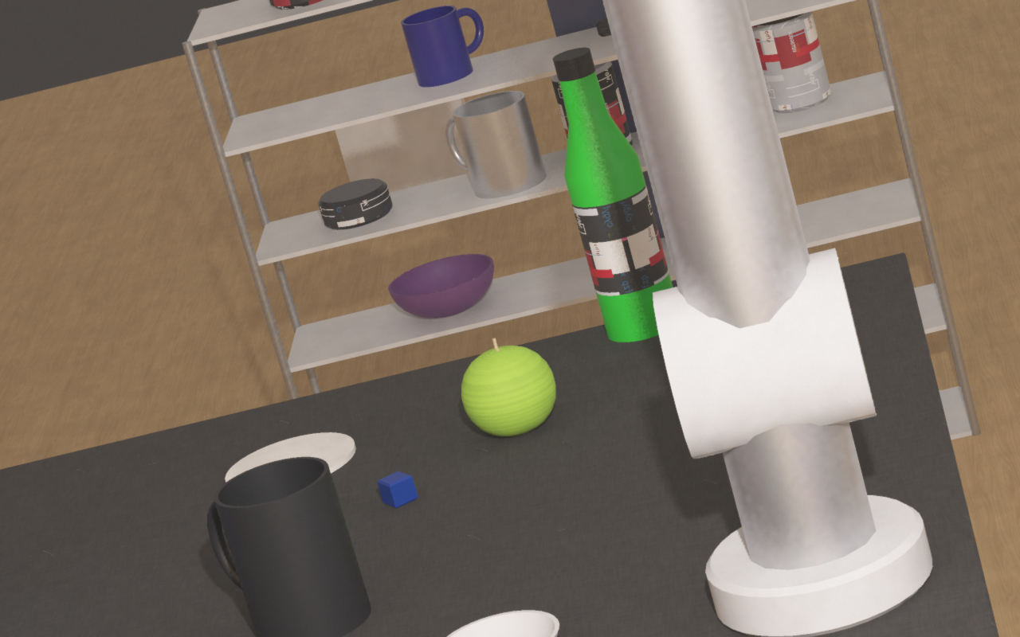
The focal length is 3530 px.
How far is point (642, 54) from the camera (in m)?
2.088
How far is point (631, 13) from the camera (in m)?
2.081
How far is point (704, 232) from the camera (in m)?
2.118
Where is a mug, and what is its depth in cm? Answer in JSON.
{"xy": [289, 549], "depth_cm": 234.2}
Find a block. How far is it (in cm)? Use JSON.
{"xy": [398, 489], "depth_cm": 256.5}
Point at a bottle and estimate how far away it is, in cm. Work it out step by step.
Pixel: (610, 205)
Endpoints: (570, 49), (647, 338)
Size in the image = sqrt((647 - 570)**2 + (338 - 49)**2) = 299 px
Real size ~ 23.7 cm
Depth = focal length * real size / size in the image = 3530 * 23.7 / 299 = 279.8 cm
